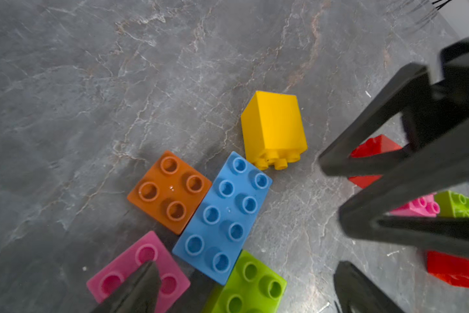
Set the gripper width for the yellow brick at (273, 125): how wide is it? Spell it out.
Four centimetres.
How wide do my fingers need to spread to hold the blue brick at (224, 216)? Spell it out.
Three centimetres.
Does the orange brick at (170, 191) measure less than 2 centimetres from side to side? Reply YES or NO.
NO.
Which of the two, the yellow brick at (273, 125) or the long lime brick at (240, 303), is further from the camera?
The yellow brick.
